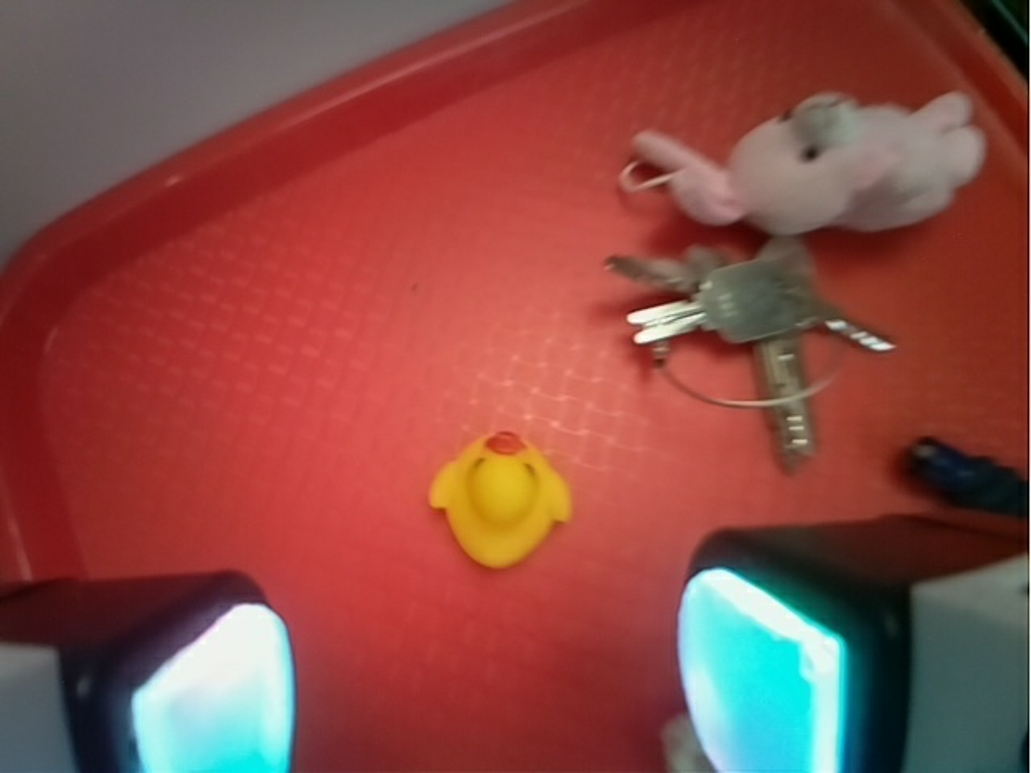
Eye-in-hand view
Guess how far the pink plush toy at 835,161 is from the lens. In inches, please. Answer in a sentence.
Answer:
The pink plush toy at 835,161 sits 5.5 inches from the camera.
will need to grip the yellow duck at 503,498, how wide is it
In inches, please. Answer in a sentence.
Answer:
The width of the yellow duck at 503,498 is 1.2 inches.
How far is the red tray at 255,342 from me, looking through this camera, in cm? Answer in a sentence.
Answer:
The camera is separated from the red tray at 255,342 by 15.8 centimetres.
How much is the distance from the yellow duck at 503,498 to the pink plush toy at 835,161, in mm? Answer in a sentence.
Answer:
The yellow duck at 503,498 and the pink plush toy at 835,161 sit about 128 millimetres from each other.
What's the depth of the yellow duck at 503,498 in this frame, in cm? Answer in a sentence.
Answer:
The estimated depth of the yellow duck at 503,498 from the camera is 13.1 centimetres.
